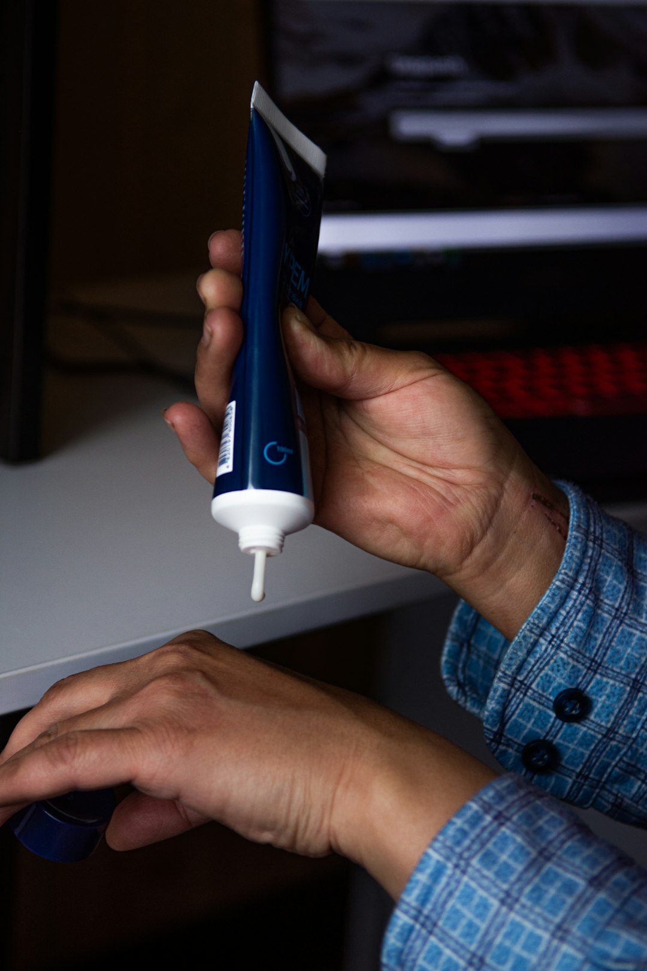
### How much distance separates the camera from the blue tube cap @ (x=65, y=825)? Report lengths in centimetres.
47.6

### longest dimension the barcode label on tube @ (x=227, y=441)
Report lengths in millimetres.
25

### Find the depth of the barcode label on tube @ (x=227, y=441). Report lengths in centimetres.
47.5

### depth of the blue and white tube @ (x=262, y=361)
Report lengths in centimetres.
49.0

